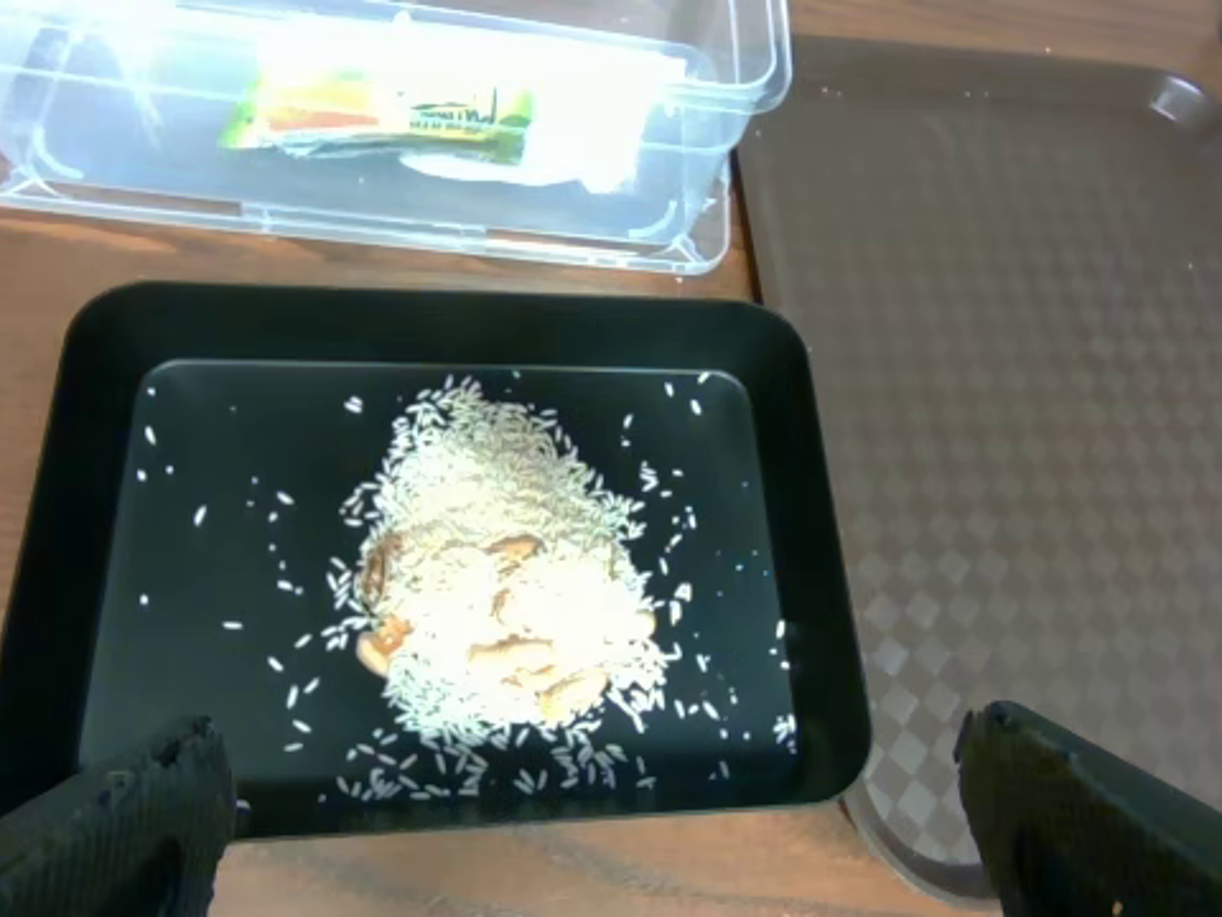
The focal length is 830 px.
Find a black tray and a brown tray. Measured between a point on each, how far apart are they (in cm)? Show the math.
Black tray: at (230, 368), depth ≈ 32.7 cm
Brown tray: at (1111, 457), depth ≈ 37.2 cm
Offset in the image plane ≈ 38.1 cm
Depth offset = 37.2 - 32.7 = 4.5 cm
Distance = √(offset in the image plane² + depth offset²) = √(38.1² + 4.5²) = 38.4 cm
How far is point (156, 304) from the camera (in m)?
0.298
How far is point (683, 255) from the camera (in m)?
0.378
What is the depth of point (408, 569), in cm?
30.3
